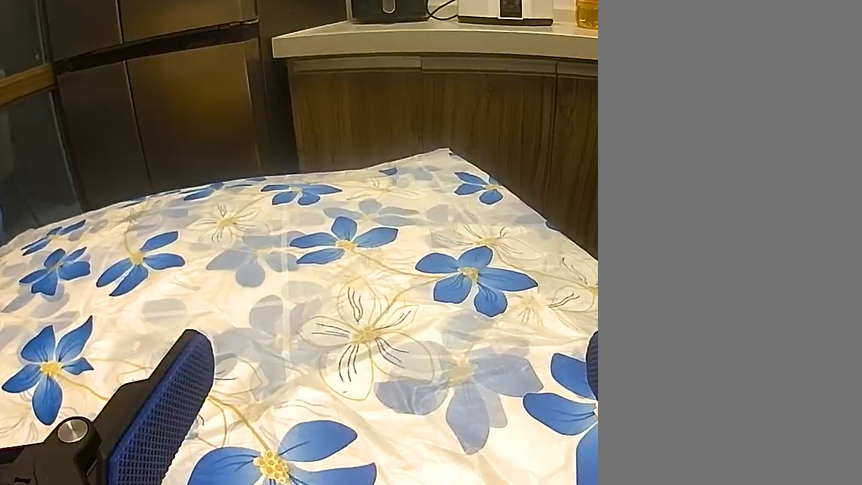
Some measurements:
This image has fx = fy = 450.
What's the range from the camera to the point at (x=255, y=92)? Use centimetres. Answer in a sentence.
Along the camera's viewing axis, the point at (x=255, y=92) is 95.8 cm out.
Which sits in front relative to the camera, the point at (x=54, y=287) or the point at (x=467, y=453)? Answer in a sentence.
Out of the point at (x=54, y=287) and the point at (x=467, y=453), closest to the camera is the point at (x=467, y=453).
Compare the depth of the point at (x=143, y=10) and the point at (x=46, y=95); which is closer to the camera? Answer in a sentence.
From the camera's viewpoint, the closer of the point at (x=143, y=10) and the point at (x=46, y=95) is the point at (x=143, y=10).
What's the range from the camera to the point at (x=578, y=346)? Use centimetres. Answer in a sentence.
From the lens, the point at (x=578, y=346) is about 26.3 cm away.
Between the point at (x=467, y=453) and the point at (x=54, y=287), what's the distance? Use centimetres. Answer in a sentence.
The distance separating the point at (x=467, y=453) and the point at (x=54, y=287) is roughly 40.7 cm.
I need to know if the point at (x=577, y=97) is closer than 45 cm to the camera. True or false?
False
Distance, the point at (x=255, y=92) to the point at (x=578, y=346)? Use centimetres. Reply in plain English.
Straight-line distance, the point at (x=255, y=92) to the point at (x=578, y=346): 85.5 cm.
